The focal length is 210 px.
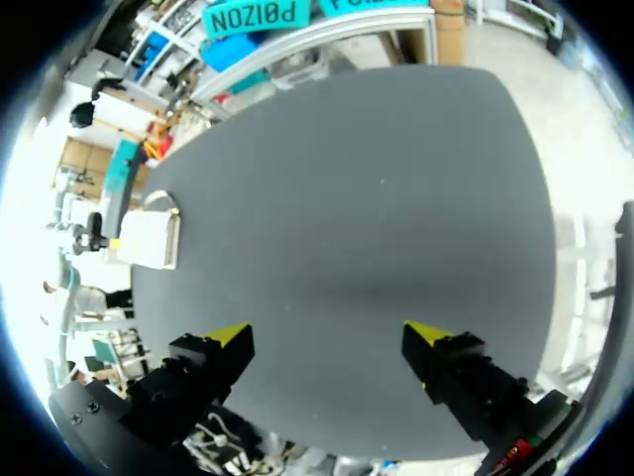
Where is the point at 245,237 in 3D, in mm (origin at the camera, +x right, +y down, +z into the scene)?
(-138, -15, 335)

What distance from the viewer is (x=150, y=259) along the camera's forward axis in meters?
0.38

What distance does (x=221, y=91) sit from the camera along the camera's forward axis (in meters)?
0.63

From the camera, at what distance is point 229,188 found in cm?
36.7

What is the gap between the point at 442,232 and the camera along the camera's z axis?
0.23 meters

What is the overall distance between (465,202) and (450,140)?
9.3 cm

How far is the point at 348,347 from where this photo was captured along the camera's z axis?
252mm

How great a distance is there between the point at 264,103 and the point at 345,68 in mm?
897

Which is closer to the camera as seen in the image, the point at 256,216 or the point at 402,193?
the point at 402,193

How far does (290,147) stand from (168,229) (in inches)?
13.30

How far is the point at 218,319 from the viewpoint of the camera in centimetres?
34.4

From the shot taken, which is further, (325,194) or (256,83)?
(256,83)

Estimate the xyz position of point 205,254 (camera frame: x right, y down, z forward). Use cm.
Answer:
(-24.6, 1.6, 37.4)

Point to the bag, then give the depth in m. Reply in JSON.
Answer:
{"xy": [148, 239], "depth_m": 0.375}

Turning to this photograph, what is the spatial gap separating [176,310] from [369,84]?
0.64 metres

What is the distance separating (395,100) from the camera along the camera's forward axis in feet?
0.85

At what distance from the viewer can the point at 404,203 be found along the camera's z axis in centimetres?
24.5
